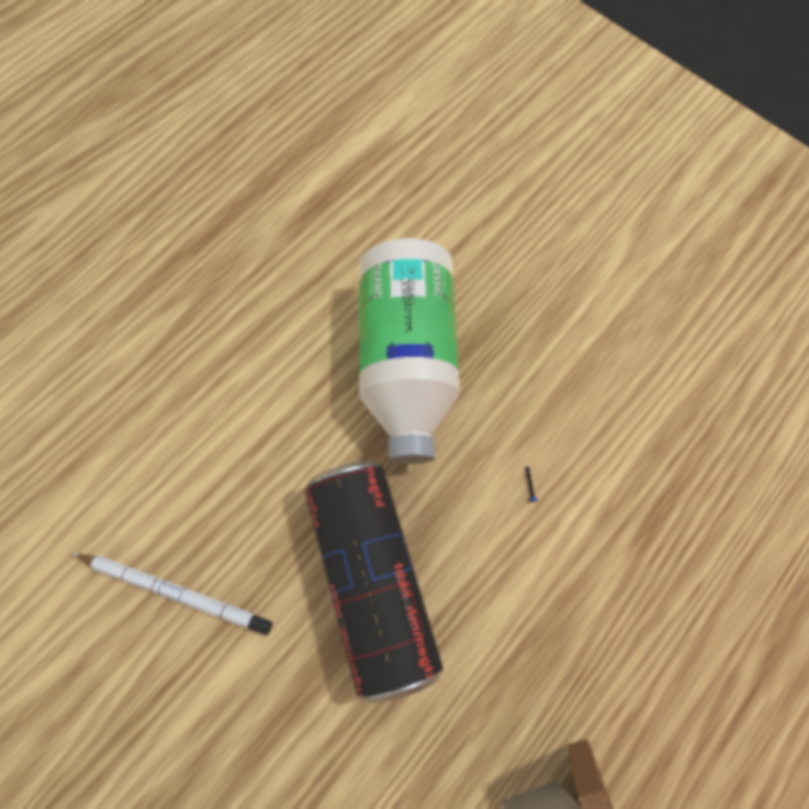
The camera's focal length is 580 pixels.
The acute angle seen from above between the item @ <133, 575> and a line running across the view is 19°.
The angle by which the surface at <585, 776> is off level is 90°.
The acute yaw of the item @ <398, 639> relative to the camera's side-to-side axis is 73°.
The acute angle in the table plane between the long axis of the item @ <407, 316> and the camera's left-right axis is 88°.
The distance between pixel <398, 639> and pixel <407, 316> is 7.6 inches.
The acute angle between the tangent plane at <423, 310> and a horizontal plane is 15°.
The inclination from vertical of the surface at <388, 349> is 63°.
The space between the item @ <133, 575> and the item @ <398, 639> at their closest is 1.8 inches.
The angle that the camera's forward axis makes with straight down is 18°.
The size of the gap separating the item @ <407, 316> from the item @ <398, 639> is 0.2 inches.
